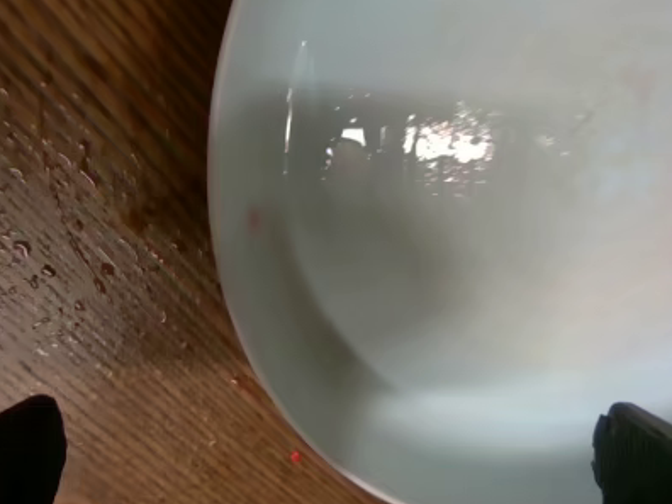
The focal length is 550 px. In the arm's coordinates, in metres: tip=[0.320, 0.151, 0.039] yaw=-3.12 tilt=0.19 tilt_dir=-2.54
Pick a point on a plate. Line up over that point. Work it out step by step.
Plate: at (542, 138)
Going straight down, the gripper lands at: (302, 321)
Offset right in the image: about 0.059 m
Offset up in the image: about 0.041 m
Image right, in the arm's axes = (cos(yaw), sin(yaw)) = (cos(-3.12), sin(-3.12)) = (-1.000, -0.022)
Image up, in the arm's axes = (-sin(yaw), cos(yaw)) = (0.022, -1.000)
Move = offset right * image right + offset up * image up = 0.059 * (-1.000, -0.022) + 0.041 * (0.022, -1.000) = (-0.058, -0.042) m
Goal = tip + move = (0.320, 0.151) + (-0.058, -0.042) = (0.262, 0.109) m
Length of the move = sqrt((-0.058)^2 + (-0.042)^2) = 0.072 m
Already lined up (within 0.02 m)? 0.072 >= 0.02, so no
